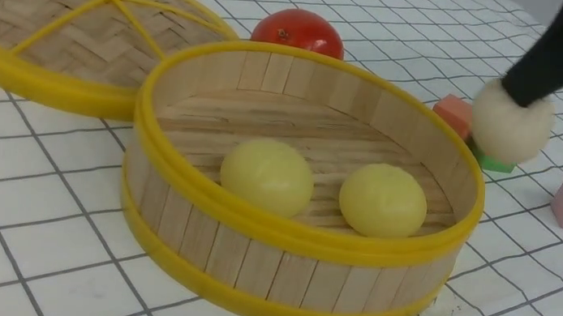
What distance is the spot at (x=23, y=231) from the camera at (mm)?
403

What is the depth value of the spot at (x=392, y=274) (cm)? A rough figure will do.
39

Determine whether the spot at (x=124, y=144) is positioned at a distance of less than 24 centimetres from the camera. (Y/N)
N

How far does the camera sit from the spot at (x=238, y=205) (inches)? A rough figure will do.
15

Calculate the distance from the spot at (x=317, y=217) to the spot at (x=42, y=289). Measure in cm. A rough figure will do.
16

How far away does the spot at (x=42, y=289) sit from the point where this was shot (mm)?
374

